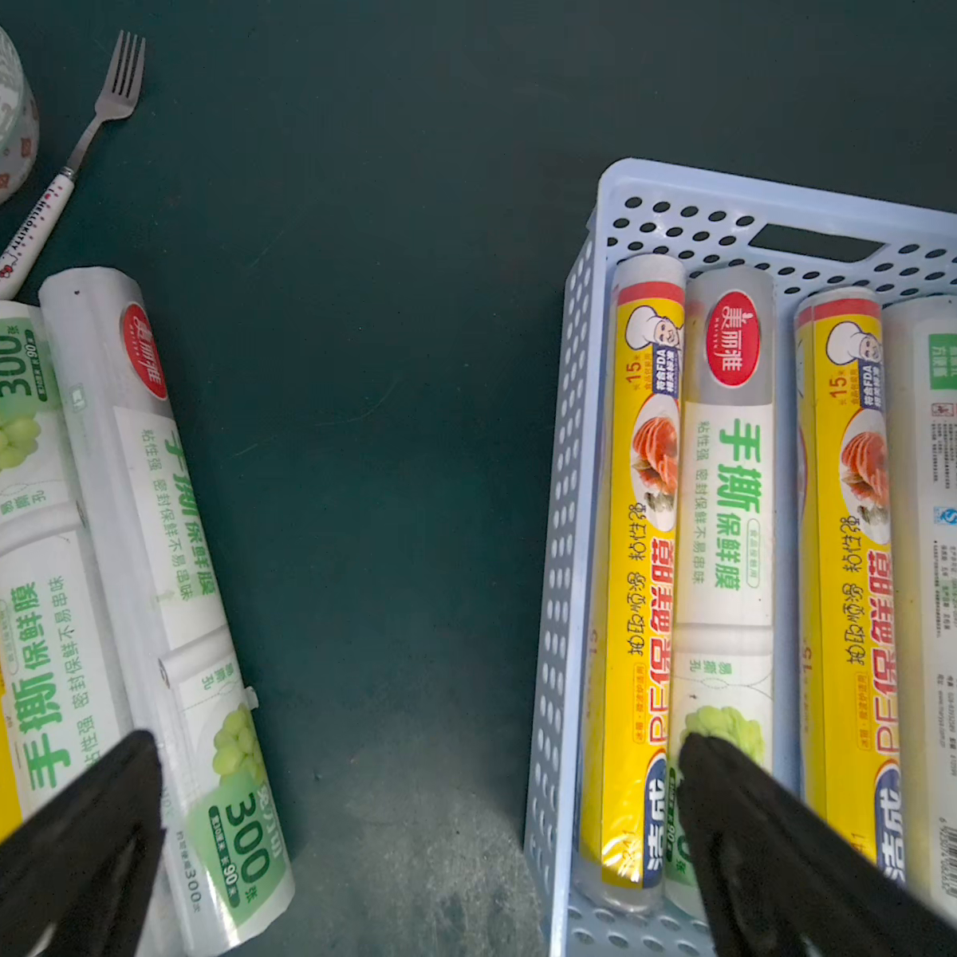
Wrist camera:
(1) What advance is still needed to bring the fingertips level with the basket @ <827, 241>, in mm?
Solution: 245 mm
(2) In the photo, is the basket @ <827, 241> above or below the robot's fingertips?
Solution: above
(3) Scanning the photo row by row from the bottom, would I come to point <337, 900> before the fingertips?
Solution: yes
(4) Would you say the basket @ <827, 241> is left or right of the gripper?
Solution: right
